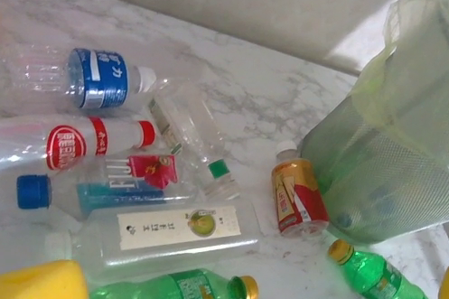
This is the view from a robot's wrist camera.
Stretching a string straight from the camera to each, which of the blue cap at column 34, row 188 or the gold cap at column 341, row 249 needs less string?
The blue cap
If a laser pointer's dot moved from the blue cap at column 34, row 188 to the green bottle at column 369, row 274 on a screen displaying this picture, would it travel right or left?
Right
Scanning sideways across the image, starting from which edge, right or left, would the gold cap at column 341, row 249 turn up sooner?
Right
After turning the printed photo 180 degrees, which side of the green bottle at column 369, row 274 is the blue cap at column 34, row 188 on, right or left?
Right
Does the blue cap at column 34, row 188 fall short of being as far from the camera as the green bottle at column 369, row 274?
Yes
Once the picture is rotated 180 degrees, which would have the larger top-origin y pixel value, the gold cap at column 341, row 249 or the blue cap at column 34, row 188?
The blue cap
